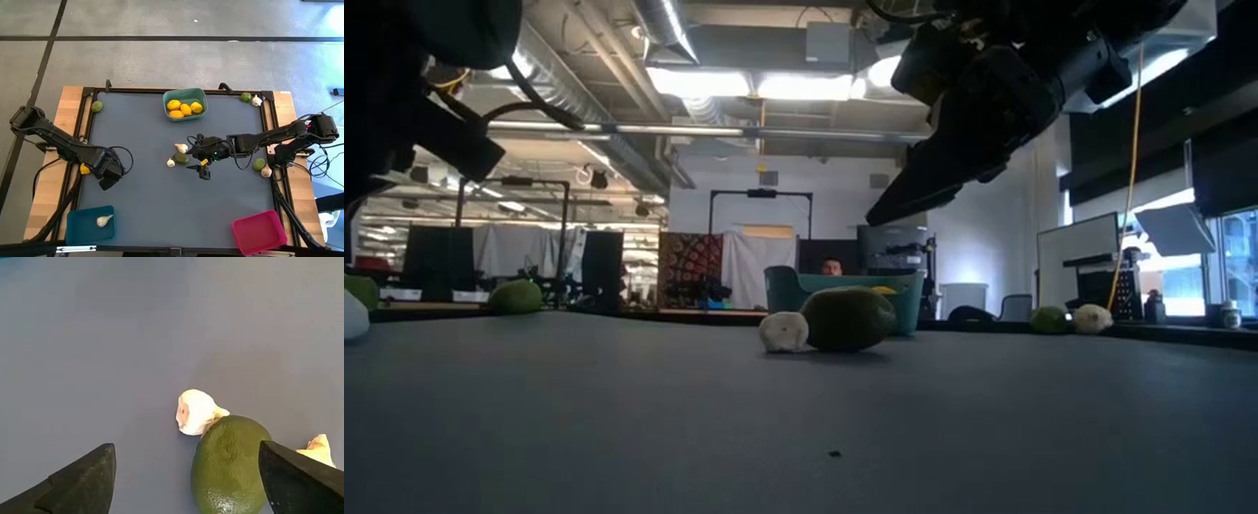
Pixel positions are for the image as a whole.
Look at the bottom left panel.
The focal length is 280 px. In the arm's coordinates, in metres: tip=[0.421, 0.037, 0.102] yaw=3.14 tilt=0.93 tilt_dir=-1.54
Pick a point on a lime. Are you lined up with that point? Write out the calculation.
Lime: at (228, 468)
Where the gripper would land if lowered straight down: (180, 512)
Gap right in the picture ≈ 0.026 m
Gap up in the picture ≈ 0.013 m
Picture right, in the arm's axes = (cos(yaw), sin(yaw)) = (cos(3.14), sin(3.14)) = (-1.000, 0.002)
Picture up, in the arm's axes = (-sin(yaw), cos(yaw)) = (-0.002, -1.000)
Move = gap right * picture right + gap up * picture up = 0.026 * (-1.000, 0.002) + 0.013 * (-0.002, -1.000) = (-0.026, -0.013) m
Goal = tip + move = (0.421, 0.037) + (-0.026, -0.013) = (0.395, 0.024) m
Distance to move = sqrt((-0.026)^2 + (-0.013)^2) = 0.029 m
Lined up (within 0.02 m)? 0.029 >= 0.02, so no
